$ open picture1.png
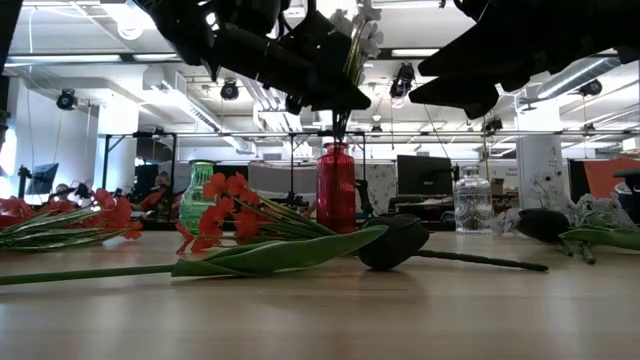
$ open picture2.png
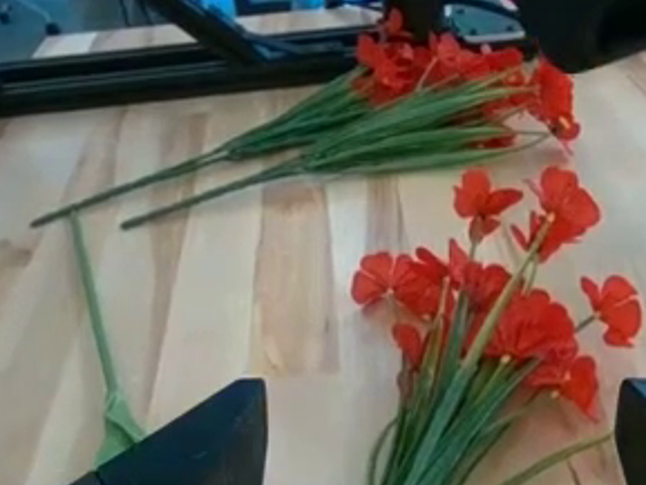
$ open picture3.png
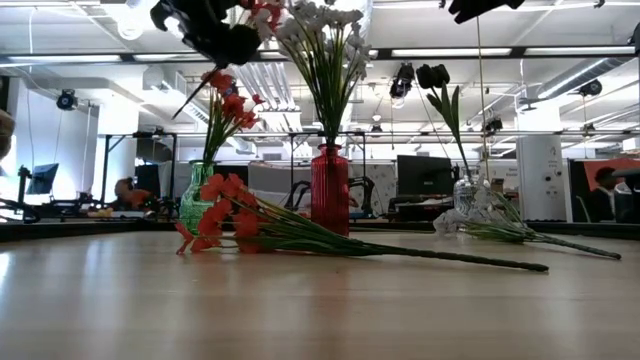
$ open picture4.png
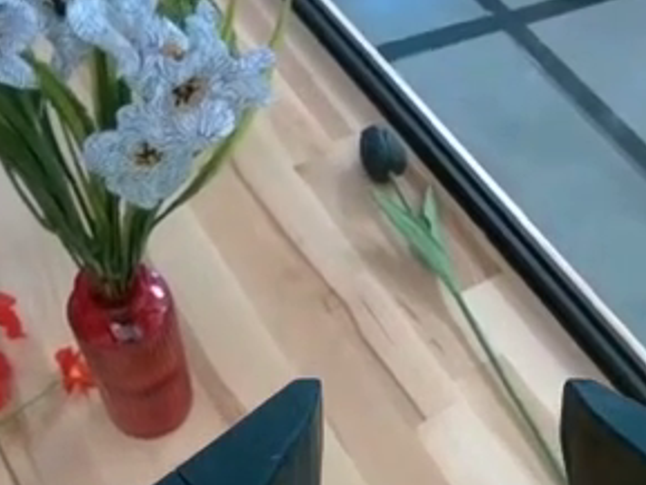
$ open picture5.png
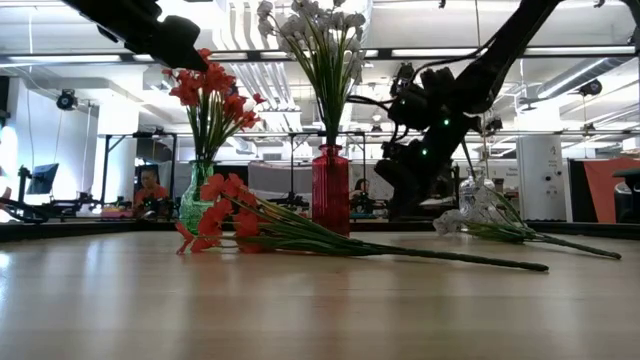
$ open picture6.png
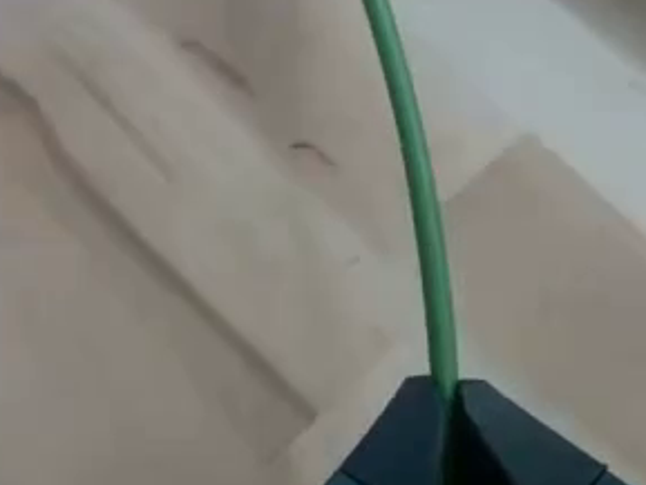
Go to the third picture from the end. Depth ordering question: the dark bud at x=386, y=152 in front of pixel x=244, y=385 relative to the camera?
no

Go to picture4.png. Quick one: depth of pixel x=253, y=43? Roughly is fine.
67 centimetres

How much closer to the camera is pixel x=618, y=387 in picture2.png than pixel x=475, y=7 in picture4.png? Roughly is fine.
184 centimetres

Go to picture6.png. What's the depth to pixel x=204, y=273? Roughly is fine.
15 centimetres

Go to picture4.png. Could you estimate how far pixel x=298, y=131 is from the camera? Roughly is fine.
61 centimetres

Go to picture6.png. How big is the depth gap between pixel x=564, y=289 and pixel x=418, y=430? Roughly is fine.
6 centimetres

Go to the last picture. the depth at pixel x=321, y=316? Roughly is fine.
15 centimetres

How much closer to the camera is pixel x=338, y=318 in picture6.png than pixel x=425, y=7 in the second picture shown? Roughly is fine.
42 centimetres

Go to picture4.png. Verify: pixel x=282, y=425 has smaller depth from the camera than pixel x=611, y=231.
yes

